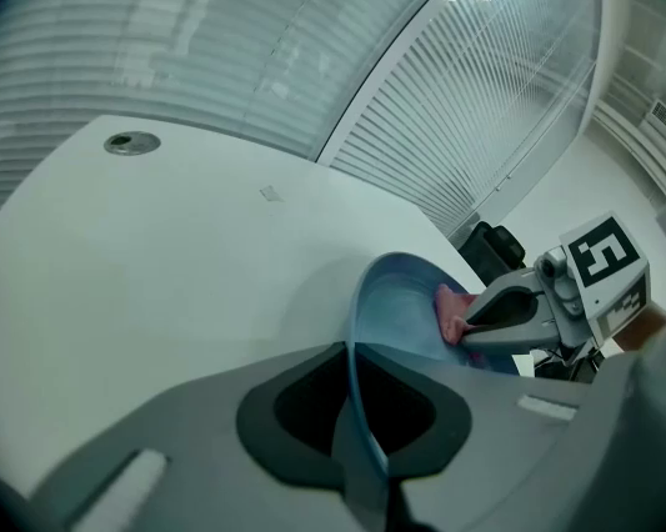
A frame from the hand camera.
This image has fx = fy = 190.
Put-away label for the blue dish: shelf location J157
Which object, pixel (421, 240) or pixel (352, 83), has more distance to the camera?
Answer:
pixel (421, 240)
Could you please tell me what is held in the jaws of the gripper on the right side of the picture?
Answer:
It is a piece of pink cloth.
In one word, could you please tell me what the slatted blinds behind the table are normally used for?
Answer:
Shading
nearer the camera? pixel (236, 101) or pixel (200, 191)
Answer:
pixel (200, 191)
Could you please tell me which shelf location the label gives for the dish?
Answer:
Shelf location J157
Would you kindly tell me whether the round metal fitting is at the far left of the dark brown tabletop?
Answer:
The round metal fitting is towards the upper left, but the tabletop is white rather than dark brown.
